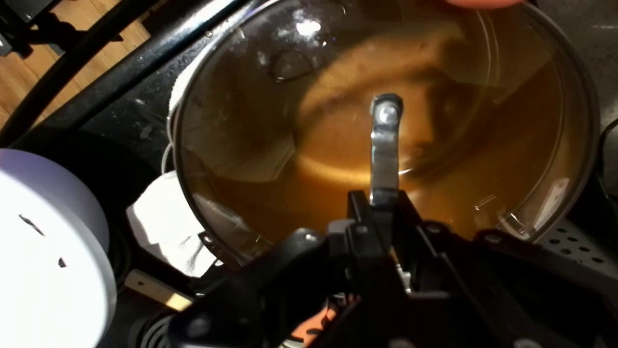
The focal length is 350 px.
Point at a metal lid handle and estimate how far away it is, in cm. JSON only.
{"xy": [384, 145], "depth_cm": 16.0}
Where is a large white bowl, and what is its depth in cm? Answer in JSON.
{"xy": [44, 261], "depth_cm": 46.6}
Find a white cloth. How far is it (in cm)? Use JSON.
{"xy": [166, 219], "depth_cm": 38.3}
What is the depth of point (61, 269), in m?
0.470
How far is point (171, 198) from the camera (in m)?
0.379
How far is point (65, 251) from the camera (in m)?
0.318
